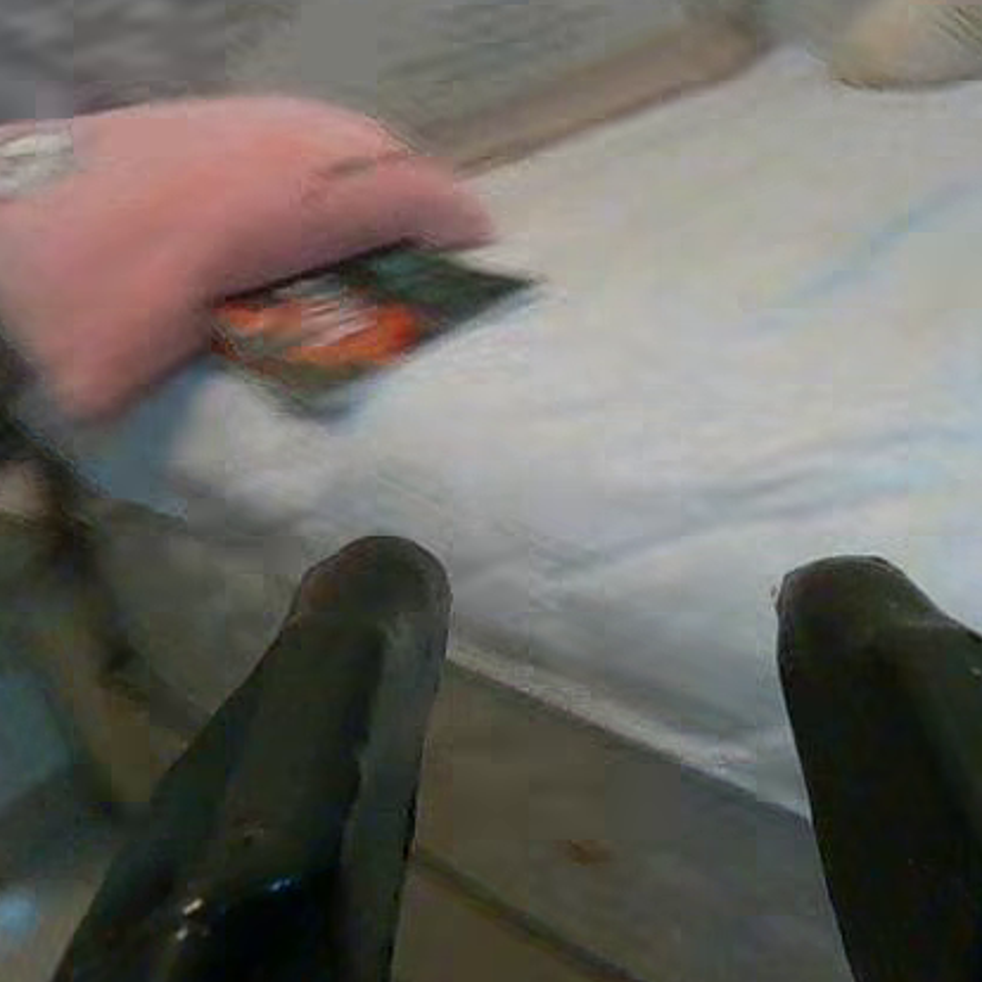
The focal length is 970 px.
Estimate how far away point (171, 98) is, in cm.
85.9
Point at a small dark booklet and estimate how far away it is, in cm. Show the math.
Position in the image: (316, 333)
Opposite edges: (240, 368), (522, 277)
Size in pixels = sqrt((522 - 240)^2 + (368 - 277)^2) = 296 px
Physical size ≈ 21.5 cm
Depth = focal length * physical size / size in pixels = 970 * 21.5 / 296 = 70.5 cm
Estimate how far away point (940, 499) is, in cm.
42.9
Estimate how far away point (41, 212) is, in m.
0.66
